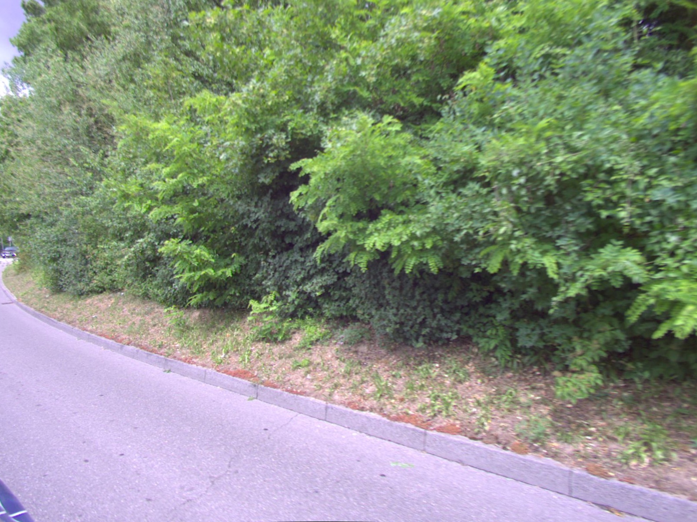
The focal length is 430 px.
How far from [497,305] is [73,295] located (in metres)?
11.2

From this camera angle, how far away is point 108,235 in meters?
10.1

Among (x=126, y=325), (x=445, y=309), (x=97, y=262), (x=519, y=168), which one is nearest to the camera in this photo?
(x=519, y=168)

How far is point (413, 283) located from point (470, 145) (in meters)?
1.42

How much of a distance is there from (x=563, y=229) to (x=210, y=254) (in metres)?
4.15

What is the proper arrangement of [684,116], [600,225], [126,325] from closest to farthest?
[684,116], [600,225], [126,325]

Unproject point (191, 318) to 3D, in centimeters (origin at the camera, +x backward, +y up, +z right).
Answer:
(-684, -90, -253)

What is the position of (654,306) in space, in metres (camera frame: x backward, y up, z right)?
(-3.14, -0.31, 2.13)

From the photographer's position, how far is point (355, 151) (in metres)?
3.52

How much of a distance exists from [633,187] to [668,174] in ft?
0.90

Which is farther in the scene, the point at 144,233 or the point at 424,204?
the point at 144,233

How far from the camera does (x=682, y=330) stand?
8.61ft

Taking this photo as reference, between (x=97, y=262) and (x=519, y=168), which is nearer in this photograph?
(x=519, y=168)

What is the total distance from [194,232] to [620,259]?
6.01 metres

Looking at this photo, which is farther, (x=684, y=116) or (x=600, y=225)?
(x=600, y=225)

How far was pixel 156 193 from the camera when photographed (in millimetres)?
6585

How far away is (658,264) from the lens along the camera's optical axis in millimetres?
2479

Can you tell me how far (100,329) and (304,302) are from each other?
4.70m

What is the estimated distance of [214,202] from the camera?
5983 millimetres

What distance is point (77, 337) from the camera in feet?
26.3

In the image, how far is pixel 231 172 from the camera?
19.5 ft

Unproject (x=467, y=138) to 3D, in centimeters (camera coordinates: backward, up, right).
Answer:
(-362, 98, 97)

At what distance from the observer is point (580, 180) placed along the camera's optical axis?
289 centimetres
